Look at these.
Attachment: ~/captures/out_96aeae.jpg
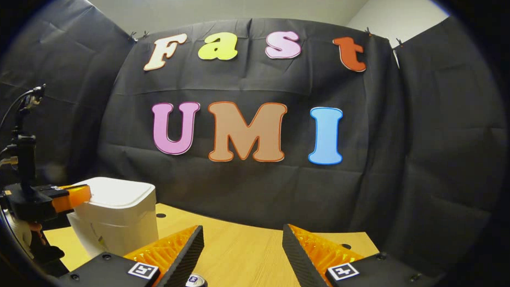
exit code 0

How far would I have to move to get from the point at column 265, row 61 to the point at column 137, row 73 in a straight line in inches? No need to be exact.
About 33 inches.
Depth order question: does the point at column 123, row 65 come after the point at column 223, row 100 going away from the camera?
Yes.
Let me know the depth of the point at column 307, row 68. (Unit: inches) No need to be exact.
About 32 inches.
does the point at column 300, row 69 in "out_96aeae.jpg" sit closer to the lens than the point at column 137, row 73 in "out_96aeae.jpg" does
Yes.
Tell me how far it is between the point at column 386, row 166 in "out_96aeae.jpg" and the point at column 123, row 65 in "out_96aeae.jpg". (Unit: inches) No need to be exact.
About 73 inches.
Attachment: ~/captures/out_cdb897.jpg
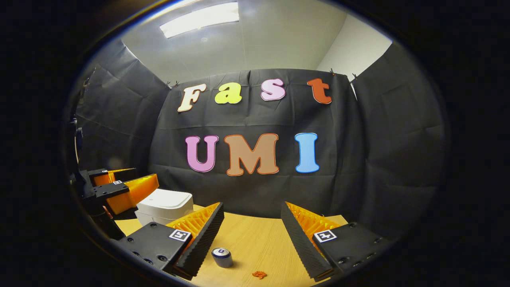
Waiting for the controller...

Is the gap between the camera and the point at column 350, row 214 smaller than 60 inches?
Yes.
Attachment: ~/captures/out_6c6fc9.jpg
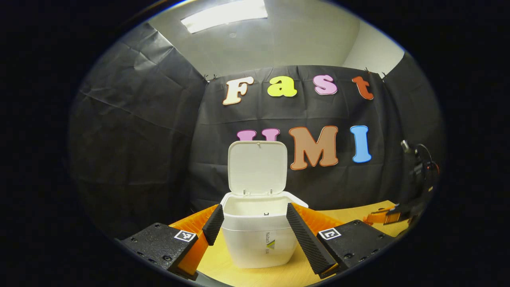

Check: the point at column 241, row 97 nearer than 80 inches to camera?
Yes.
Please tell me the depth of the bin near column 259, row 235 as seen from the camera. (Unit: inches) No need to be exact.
About 8 inches.
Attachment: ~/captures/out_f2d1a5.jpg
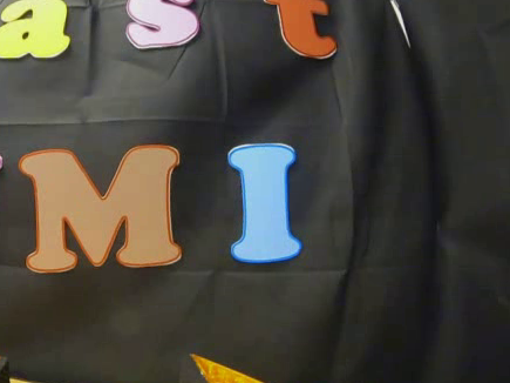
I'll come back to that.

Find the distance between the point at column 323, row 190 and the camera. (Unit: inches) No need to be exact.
About 35 inches.
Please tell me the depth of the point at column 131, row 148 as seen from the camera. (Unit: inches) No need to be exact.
About 32 inches.
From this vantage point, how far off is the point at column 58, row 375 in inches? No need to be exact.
About 27 inches.
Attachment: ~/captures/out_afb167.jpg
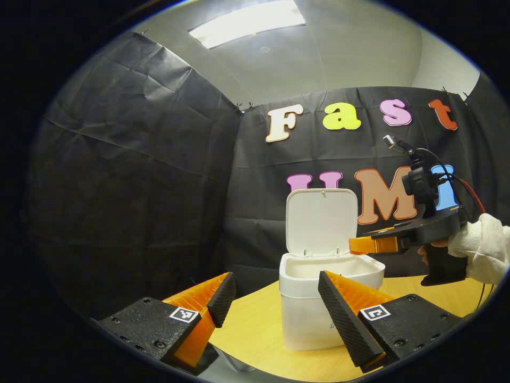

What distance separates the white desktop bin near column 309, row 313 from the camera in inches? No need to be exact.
About 8 inches.
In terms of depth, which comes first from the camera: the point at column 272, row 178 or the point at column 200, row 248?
The point at column 200, row 248.
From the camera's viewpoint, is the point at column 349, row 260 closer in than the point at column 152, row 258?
Yes.
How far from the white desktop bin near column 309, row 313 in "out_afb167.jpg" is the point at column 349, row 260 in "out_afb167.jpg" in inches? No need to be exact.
About 8 inches.
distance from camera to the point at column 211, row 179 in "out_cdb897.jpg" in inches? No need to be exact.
About 34 inches.
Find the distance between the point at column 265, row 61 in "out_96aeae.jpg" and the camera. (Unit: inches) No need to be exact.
About 34 inches.
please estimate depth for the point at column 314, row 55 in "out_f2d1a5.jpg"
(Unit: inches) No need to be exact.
About 40 inches.
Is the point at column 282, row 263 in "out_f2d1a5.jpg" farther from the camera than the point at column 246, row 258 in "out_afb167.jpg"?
No.
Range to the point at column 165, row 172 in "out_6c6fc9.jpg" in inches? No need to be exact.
About 24 inches.
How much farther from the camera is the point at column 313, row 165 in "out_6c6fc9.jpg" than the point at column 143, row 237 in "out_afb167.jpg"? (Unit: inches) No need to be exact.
9 inches.
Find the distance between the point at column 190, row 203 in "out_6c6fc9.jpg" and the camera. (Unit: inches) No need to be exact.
About 33 inches.
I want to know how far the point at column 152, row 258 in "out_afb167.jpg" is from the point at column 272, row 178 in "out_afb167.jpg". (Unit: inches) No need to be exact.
About 30 inches.
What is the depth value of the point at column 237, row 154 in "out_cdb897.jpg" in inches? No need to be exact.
About 33 inches.
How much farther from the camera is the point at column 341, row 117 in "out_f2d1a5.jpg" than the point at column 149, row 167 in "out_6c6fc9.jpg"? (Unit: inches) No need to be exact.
18 inches.
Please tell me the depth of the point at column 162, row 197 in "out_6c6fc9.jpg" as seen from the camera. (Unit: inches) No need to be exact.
About 22 inches.
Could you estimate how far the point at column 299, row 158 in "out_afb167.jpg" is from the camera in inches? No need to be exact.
About 35 inches.
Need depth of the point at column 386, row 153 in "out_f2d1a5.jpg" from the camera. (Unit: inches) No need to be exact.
About 38 inches.
